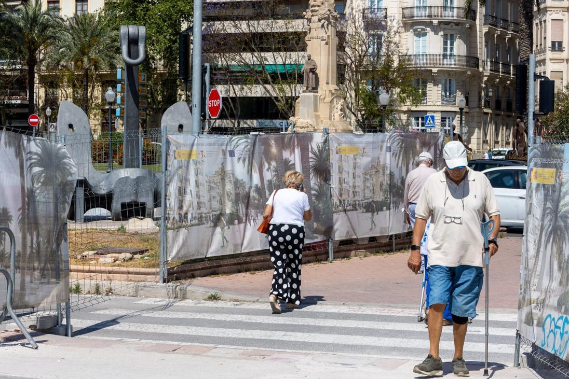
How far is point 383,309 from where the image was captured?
1115 cm

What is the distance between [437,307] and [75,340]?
3793mm

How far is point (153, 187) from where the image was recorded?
14208 millimetres

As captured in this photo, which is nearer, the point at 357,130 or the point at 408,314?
the point at 408,314

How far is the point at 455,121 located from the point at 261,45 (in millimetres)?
19167

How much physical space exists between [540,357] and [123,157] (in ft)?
41.3

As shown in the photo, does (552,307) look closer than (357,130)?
Yes

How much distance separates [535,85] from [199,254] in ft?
33.6

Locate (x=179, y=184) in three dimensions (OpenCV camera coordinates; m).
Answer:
(-1.54, -0.07, 12.83)

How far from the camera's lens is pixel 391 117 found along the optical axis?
212 ft

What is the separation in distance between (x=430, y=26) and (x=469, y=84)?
20.2 ft

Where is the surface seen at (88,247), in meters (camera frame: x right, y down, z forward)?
(-3.30, 0.97, 14.68)

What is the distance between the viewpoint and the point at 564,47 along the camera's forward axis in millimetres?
69364

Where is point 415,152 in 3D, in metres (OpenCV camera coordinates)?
(2.69, -0.77, 18.07)

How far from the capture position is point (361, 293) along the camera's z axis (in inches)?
489

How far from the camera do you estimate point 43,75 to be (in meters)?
71.6

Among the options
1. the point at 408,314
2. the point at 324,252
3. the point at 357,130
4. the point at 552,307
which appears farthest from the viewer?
the point at 357,130

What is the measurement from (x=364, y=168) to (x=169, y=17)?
52.5 m

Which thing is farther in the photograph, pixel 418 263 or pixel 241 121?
pixel 241 121

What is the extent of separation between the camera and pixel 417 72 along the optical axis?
66824 mm

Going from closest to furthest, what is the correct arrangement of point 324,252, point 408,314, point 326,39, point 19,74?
point 408,314
point 324,252
point 326,39
point 19,74

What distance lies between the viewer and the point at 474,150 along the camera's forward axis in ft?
228

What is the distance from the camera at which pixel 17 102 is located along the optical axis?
3064 inches
